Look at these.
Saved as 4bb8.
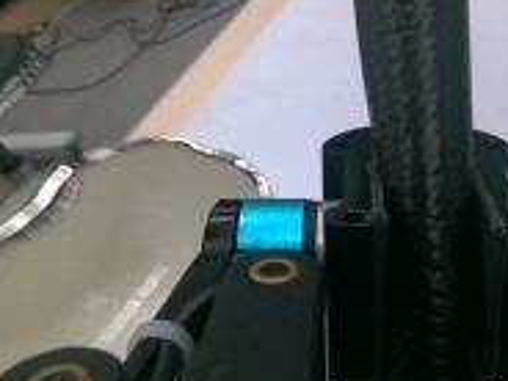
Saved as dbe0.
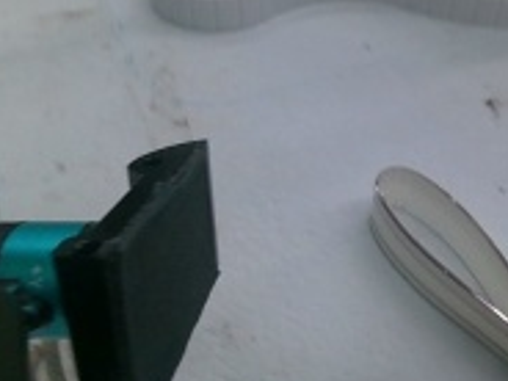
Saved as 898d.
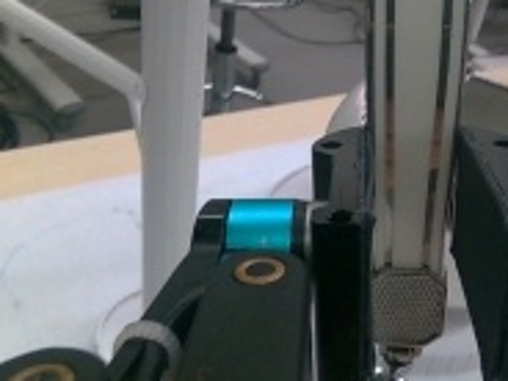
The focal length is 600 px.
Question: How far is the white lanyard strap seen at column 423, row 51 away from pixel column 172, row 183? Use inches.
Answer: ~5.5 inches.

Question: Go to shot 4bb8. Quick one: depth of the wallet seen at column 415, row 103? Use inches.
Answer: ~3.5 inches.

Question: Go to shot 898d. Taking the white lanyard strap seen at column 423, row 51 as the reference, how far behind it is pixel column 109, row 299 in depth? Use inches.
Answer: ~8.4 inches.

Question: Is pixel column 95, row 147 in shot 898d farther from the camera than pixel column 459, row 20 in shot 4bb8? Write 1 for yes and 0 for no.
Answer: 1

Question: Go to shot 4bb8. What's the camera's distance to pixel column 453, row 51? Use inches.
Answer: ~3.5 inches.

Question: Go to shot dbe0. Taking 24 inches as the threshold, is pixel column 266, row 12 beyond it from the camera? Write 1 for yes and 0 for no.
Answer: 0

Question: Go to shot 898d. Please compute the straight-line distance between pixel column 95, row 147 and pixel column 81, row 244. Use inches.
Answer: ~4.2 inches.

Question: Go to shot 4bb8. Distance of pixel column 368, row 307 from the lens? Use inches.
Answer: ~3.3 inches.

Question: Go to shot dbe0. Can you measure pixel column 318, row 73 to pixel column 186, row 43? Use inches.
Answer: ~2.2 inches.

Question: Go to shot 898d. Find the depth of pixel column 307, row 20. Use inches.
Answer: ~92.6 inches.

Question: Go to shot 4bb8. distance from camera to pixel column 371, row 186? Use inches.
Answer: ~3.6 inches.

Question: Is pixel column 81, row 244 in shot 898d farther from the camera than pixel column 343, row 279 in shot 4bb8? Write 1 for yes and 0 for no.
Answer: 1

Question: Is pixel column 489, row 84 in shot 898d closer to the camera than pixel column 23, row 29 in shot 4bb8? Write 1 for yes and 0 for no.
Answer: 1

